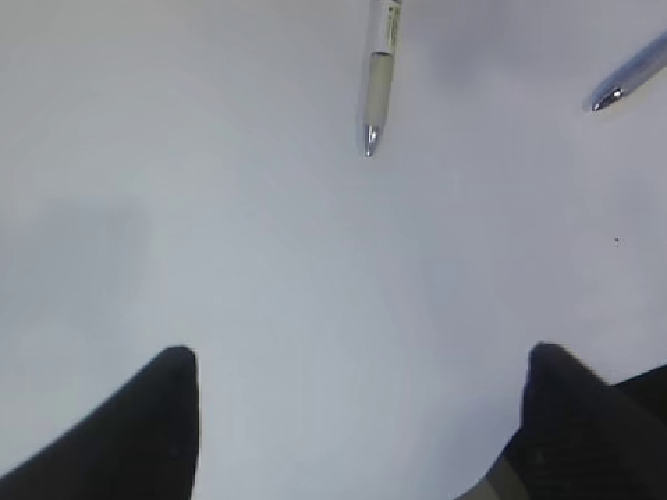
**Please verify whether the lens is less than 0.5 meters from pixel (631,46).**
Yes

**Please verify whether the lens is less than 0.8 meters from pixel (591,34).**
Yes

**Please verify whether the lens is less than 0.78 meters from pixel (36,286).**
Yes

